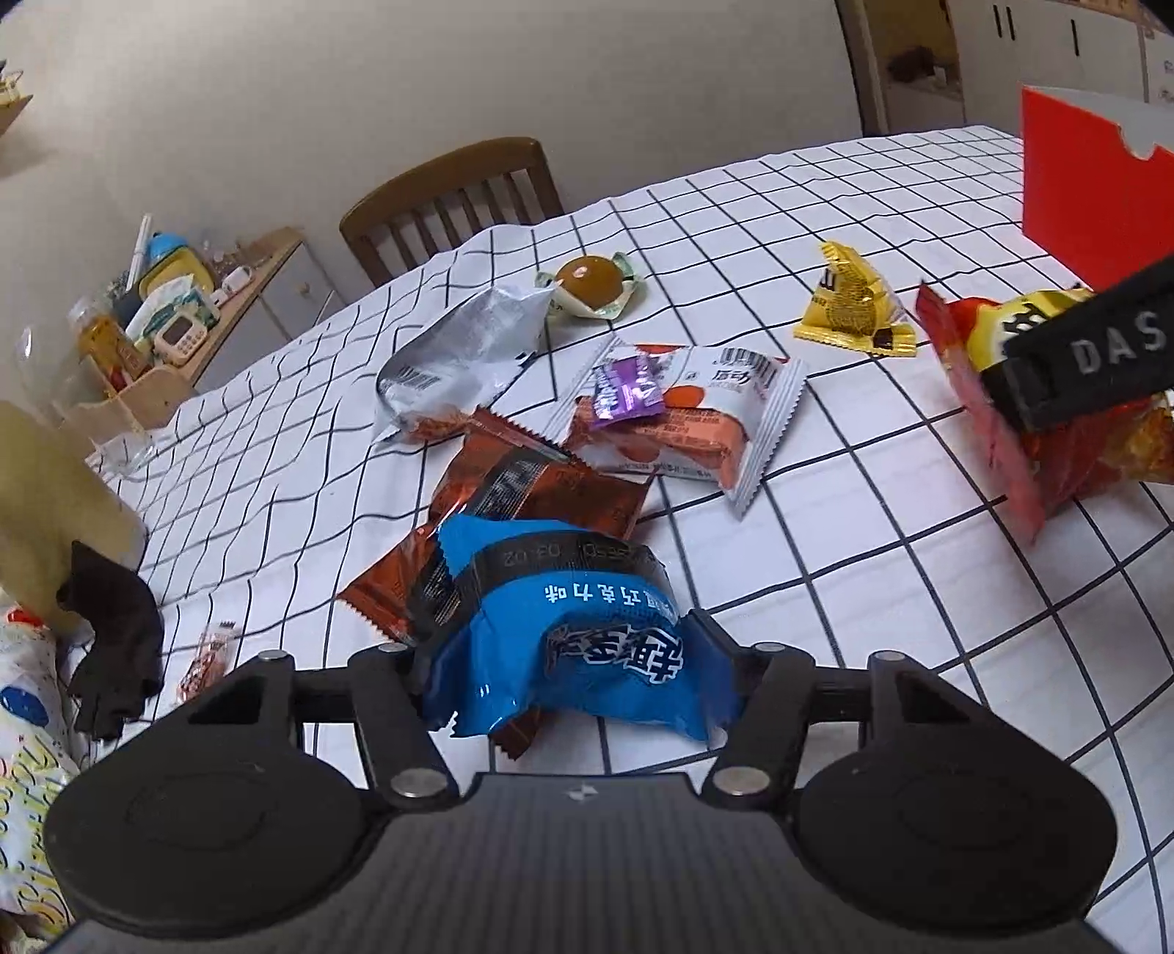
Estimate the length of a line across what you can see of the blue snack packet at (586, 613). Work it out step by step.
True size ≈ 4.8 cm
Edge pixels: (579, 710), (593, 532)
Apparent size = √((593 - 579)² + (710 - 532)²) = 179 px
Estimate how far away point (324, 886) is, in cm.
3.9
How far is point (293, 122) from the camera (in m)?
0.797
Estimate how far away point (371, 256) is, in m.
1.006
